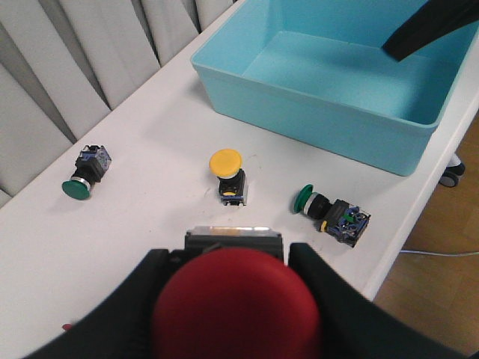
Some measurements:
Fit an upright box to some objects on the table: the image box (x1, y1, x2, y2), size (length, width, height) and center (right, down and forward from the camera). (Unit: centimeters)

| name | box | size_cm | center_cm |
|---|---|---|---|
| green push button | [293, 184, 313, 213] | [3.4, 0.9, 3.6] | [7.5, 2.7, 42.5] |
| green push button | [62, 180, 90, 200] | [2.9, 0.8, 4.1] | [-21.5, 1.7, 49.3] |

